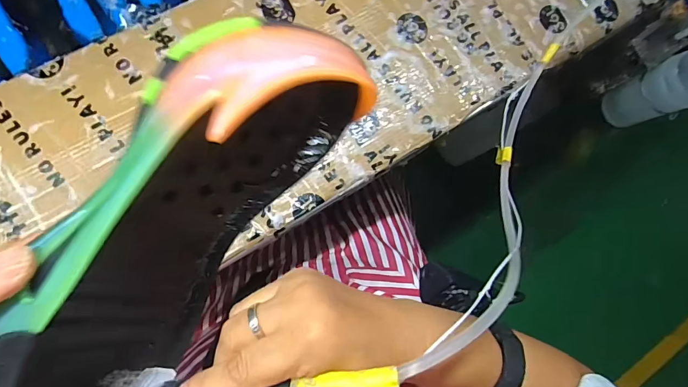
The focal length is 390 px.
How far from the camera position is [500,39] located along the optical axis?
43.9 centimetres

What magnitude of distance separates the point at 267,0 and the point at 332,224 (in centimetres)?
27.6

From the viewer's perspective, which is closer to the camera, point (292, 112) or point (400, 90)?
point (292, 112)

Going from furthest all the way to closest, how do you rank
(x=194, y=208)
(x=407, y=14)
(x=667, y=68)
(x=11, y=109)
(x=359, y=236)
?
(x=667, y=68) → (x=359, y=236) → (x=407, y=14) → (x=11, y=109) → (x=194, y=208)

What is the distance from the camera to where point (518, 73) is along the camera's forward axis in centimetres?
43.1

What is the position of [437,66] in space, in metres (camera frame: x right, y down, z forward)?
(0.097, -0.131, 0.418)

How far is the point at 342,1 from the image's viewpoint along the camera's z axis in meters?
0.41

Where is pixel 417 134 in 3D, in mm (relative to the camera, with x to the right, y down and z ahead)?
(73, -58, 400)

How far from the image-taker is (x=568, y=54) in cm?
45.5

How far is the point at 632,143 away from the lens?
1.32 meters

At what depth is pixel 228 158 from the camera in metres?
0.19

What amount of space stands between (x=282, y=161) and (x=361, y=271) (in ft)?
0.90

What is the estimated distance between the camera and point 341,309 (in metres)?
0.19

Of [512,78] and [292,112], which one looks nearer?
[292,112]

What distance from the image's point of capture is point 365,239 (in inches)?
19.45

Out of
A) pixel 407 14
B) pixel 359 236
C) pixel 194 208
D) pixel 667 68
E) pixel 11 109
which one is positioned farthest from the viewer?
pixel 667 68

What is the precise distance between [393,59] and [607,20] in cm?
26.7

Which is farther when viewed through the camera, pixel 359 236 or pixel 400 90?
pixel 359 236

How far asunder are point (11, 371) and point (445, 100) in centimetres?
39.2

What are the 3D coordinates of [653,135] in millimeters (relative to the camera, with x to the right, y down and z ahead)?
(911, -167, 1185)

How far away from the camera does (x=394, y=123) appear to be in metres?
0.40

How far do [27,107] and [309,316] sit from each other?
1.095 feet

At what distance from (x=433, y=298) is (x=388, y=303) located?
0.09 meters
